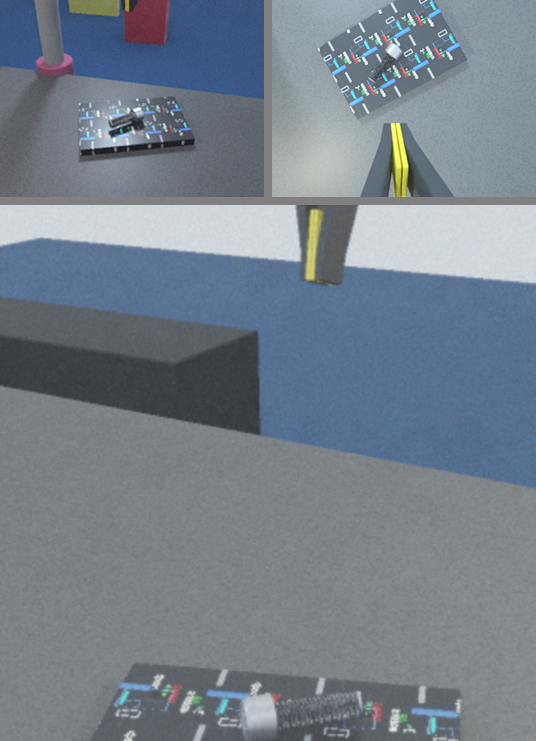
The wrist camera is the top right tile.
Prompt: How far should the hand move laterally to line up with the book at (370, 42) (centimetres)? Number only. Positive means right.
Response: -2.0

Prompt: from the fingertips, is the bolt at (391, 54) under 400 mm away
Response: yes

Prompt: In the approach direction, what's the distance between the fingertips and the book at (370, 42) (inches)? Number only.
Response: 10.1

